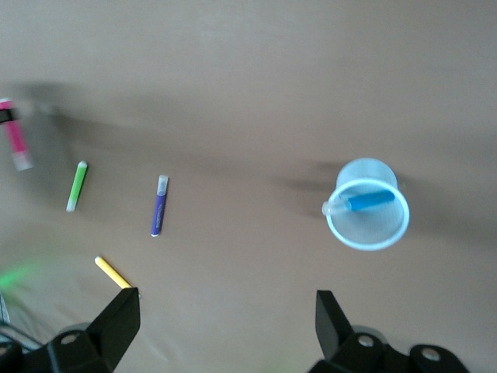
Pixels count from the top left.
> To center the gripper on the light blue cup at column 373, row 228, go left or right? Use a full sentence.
To reach the light blue cup at column 373, row 228, the hand has to go right.
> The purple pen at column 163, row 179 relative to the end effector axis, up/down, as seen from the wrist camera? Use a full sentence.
In the end effector frame, the vertical misalignment between the approach axis and the purple pen at column 163, row 179 is 1.2 inches up.
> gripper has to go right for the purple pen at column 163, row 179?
no
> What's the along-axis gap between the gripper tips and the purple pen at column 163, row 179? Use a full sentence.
The approach depth from the fingertips to the purple pen at column 163, row 179 is about 15.0 inches.
